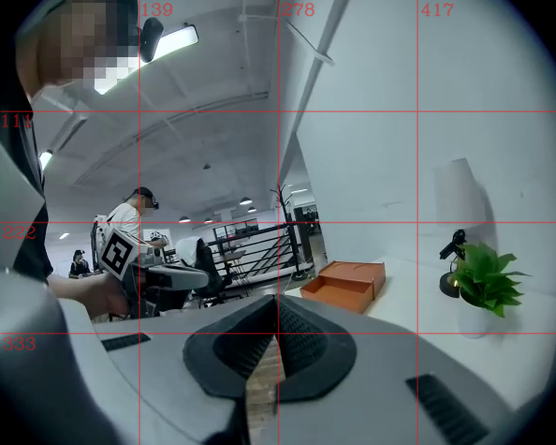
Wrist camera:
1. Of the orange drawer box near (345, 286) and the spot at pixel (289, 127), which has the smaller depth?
the orange drawer box near (345, 286)
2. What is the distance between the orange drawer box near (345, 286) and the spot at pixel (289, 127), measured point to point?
1.89 meters
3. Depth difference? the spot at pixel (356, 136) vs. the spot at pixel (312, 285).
0.15 meters
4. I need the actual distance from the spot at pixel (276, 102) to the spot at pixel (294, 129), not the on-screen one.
0.78 meters
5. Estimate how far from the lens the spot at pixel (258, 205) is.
5.10 meters
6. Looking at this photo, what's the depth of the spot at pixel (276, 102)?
1.82 meters
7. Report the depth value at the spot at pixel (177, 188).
4.65 meters
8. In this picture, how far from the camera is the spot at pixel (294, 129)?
1.59 meters
